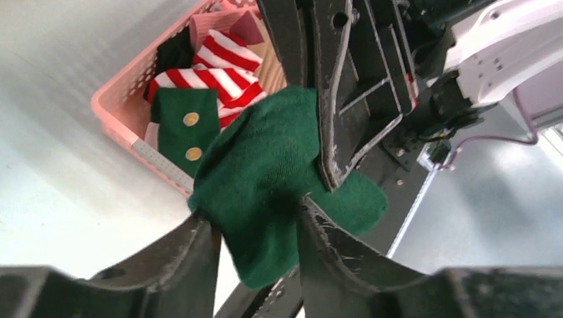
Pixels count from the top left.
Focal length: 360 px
is the surface at [374, 294] nearer to camera compared to the red-and-white striped sock at [219, 77]
(1) No
(2) Yes
Answer: (2)
The surface at [365, 51] and the red-and-white striped sock at [219, 77]: distance?
(1) 26.6 centimeters
(2) 47.0 centimeters
Answer: (1)
the depth at the surface at [294, 159]?
(1) 14.2 centimeters
(2) 7.6 centimeters
(3) 4.1 centimeters
Answer: (1)
How far do you reckon the surface at [556, 12] is from the surface at [424, 11]?
(1) 24.9 centimeters
(2) 41.6 centimeters
(3) 69.4 centimeters
(4) 14.9 centimeters
Answer: (4)
